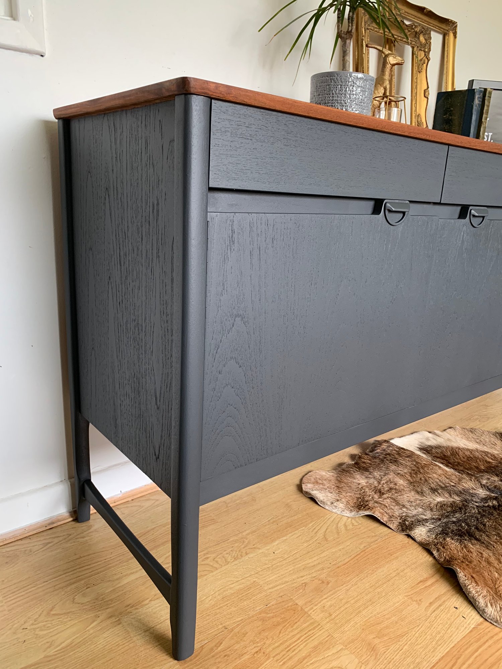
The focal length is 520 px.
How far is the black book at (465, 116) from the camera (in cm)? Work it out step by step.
Endpoints: (434, 114), (488, 114)
Real span ≈ 14.3 cm
Apparent span = 488 - 434 = 54 px
Distance = focal length × real span / apparent span = 520 × 14.3 / 54 = 137.7 cm
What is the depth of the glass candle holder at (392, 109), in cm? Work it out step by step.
Endpoints: (374, 110), (406, 110)
Real span ≈ 7.4 cm
Apparent span = 406 - 374 = 32 px
Distance = focal length × real span / apparent span = 520 × 7.4 / 32 = 120.2 cm
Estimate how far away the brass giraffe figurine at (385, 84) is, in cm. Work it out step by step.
Endpoints: (369, 43), (374, 116)
Real span ≈ 21.0 cm
Apparent span = √((374 - 369)² + (116 - 43)²) = 73 px
Distance = focal length × real span / apparent span = 520 × 21.0 / 73 = 149.6 cm
